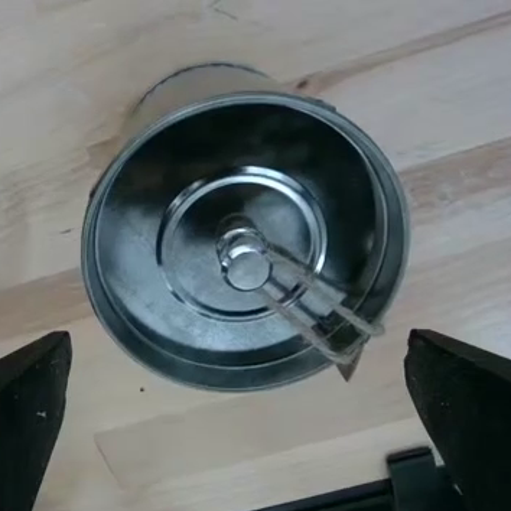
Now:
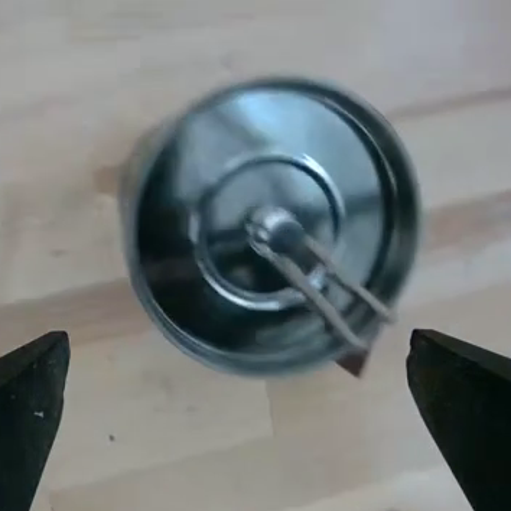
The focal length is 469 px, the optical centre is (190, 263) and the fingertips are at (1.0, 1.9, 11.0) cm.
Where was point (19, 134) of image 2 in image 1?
[6, 119]
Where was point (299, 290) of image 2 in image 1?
[274, 310]
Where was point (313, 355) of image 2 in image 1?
[297, 369]
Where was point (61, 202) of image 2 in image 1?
[61, 183]
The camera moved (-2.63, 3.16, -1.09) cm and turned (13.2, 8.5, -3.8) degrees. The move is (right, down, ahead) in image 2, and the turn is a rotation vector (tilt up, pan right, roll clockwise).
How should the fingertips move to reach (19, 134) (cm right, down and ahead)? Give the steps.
Match in image 1: (6, 119)
Lens distortion: small
With the camera's turn undone = (6, 119) rotated by (-13.2, -8.5, 3.8) degrees = (-62, 211)
Shift in x = -62 − 19 = -81 px
Pixels from centre = -62 − 190 = -252 px
Depth = (focal length × move right − pixels from centre × move ahead) ÷ shift = (469 × (-2.63) − (-252) × (-1.09)) ÷ (-81) = (-1233.47 − 274.68) ÷ (-81) = -1508.15 ÷ (-81) = 18.6 cm
Right of the camera = (x − centre x) × depth ÷ focal length = (19 − 190) × 18.6 ÷ 469 = -6.8 cm
Down from the camera = (y − centre y) × depth ÷ focal length = (134 − 263) × 18.6 ÷ 469 = -5.1 cm
From the fingertips = (right, down, depth) − fingertips = (-6.8, -5.1, 18.6) − (1.0, 1.9, 11.0) = (-7.8, -7.0, 7.6) cm
Between the fingers? no
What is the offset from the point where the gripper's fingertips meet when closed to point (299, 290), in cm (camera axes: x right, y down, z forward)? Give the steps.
Match in image 1: (274, 310)
Lens distortion: small
With the camera's turn undone = (274, 310) rotated by (-13.2, -8.5, 3.8) degrees = (199, 426)
Shift in y = 426 − 290 = 136 px
Pixels from centre = 426 − 263 = 163 px
Depth = (focal length × move down − pixels from centre × move ahead) ÷ shift = (469 × 3.16 − 163 × (-1.09)) ÷ 136 = (1482.04 − (-177.67)) ÷ 136 = 1659.71 ÷ 136 = 12.2 cm
Right of the camera = (x − centre x) × depth ÷ focal length = (299 − 190) × 12.2 ÷ 469 = 2.8 cm
Down from the camera = (y − centre y) × depth ÷ focal length = (290 − 263) × 12.2 ÷ 469 = 0.7 cm
From the fingertips = (right, down, depth) − fingertips = (2.8, 0.7, 12.2) − (1.0, 1.9, 11.0) = (1.8, -1.2, 1.2) cm
Between the fingers? no
